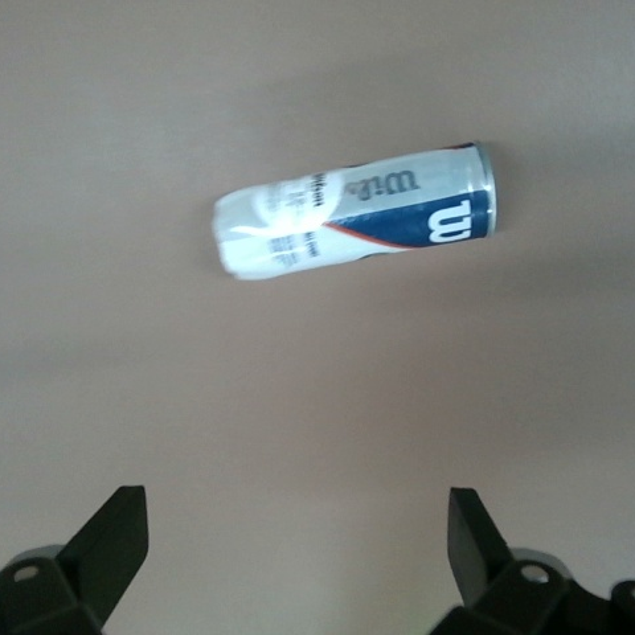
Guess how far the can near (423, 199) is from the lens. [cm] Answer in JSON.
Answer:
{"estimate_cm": 37.7}
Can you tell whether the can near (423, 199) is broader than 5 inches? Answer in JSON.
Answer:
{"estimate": false}
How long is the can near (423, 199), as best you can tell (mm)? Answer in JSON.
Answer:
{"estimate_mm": 212}
